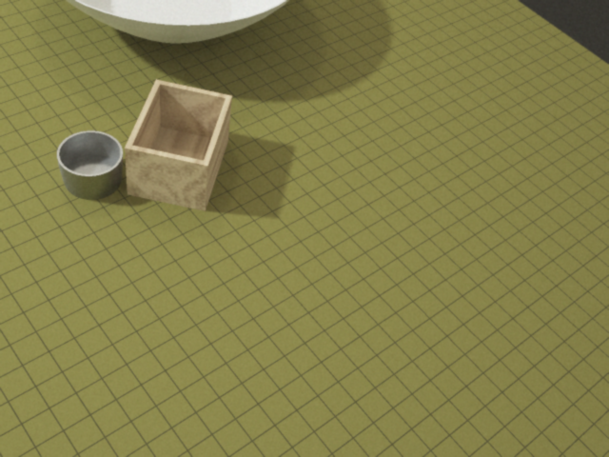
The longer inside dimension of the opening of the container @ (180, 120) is 6.3 cm.
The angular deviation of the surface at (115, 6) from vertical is 88 degrees.
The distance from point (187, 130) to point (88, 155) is 7.4 cm.
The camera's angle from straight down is 40 degrees.
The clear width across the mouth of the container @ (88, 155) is 3.9 cm.
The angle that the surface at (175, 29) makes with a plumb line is 34 degrees.
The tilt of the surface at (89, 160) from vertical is 90 degrees.
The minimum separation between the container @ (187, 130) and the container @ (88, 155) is 0.5 cm.
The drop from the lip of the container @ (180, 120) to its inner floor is 4.1 cm.
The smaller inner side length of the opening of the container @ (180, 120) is 4.7 cm.
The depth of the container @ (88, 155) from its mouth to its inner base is 2.0 cm.
